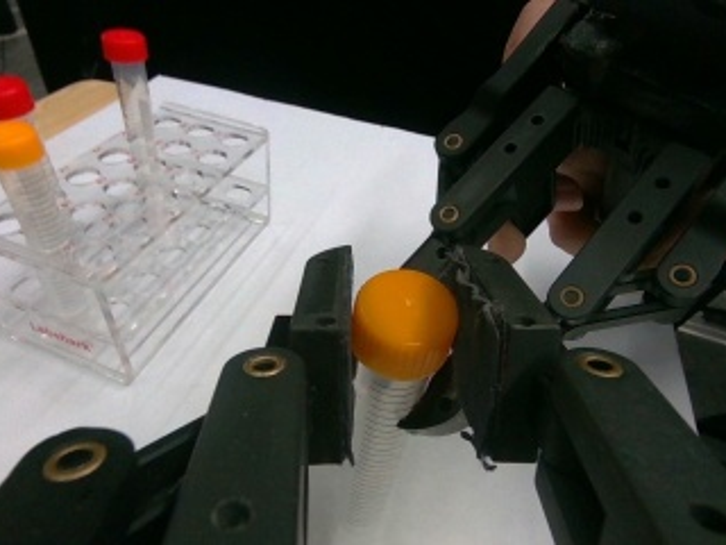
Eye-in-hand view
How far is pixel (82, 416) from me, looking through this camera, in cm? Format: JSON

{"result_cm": 23.2}

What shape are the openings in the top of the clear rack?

Round

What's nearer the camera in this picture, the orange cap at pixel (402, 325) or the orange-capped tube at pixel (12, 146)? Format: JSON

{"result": "orange cap"}

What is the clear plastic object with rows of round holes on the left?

A test tube rack

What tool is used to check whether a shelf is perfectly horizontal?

A spirit level

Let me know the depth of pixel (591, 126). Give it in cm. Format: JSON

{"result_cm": 14.0}

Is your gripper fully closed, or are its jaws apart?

Jaws apart, around a tube

